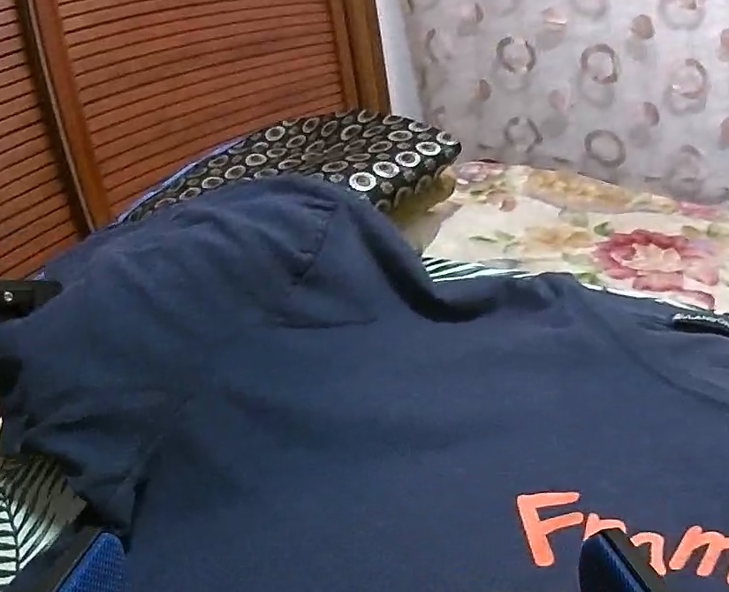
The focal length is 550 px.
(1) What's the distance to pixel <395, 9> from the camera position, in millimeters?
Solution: roughly 2116 millimeters
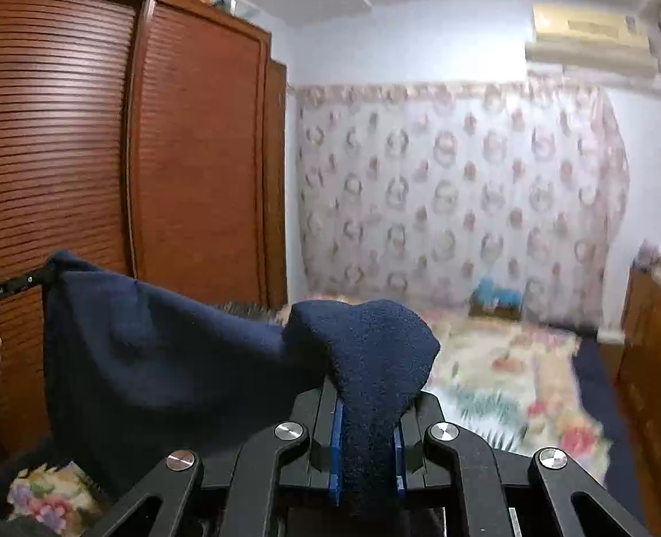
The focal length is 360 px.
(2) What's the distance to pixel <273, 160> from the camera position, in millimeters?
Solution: roughly 1742 millimeters
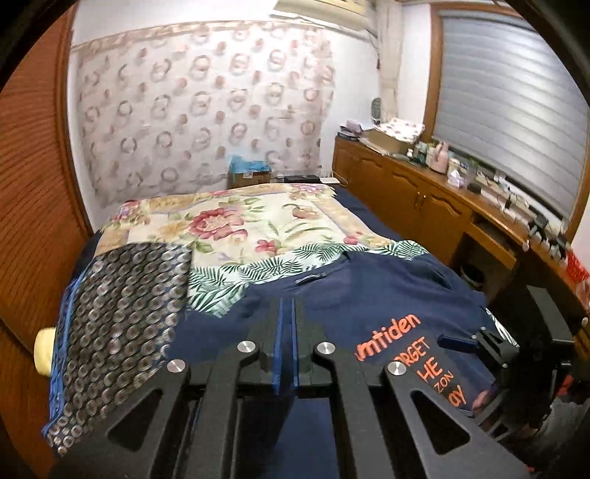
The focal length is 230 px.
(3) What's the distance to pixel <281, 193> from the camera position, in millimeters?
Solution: roughly 1279 millimeters
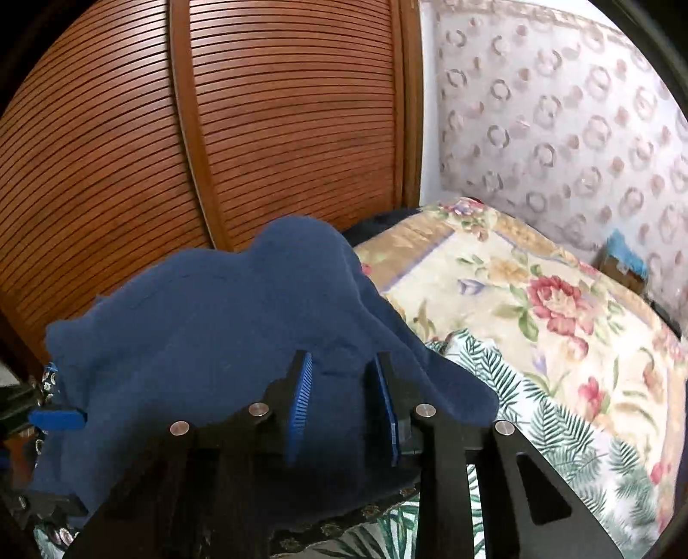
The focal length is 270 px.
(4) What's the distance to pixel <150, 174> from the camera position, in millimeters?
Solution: roughly 450 millimeters
